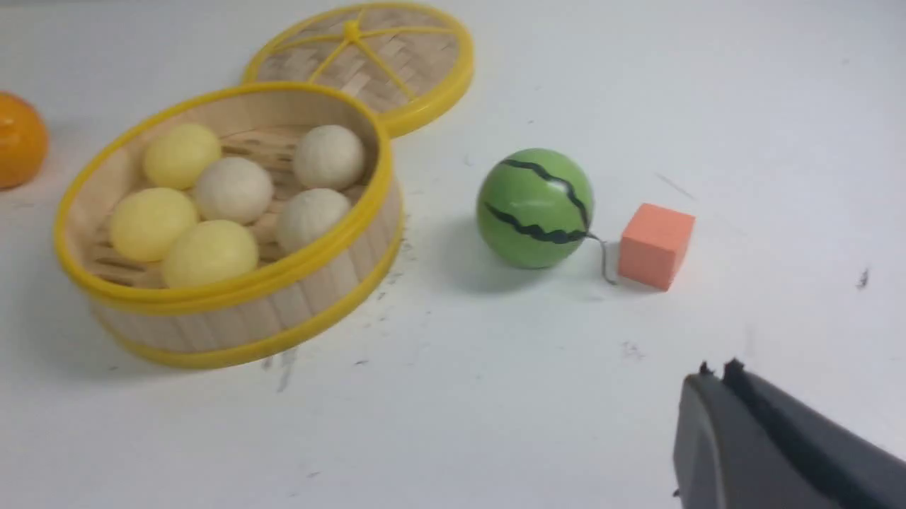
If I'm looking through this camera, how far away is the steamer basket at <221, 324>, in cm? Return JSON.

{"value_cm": 36.9}

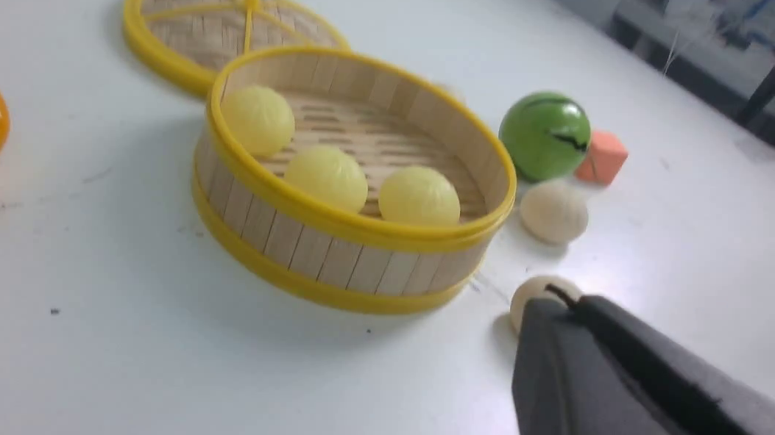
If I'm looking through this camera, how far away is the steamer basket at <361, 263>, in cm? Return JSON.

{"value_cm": 39.2}

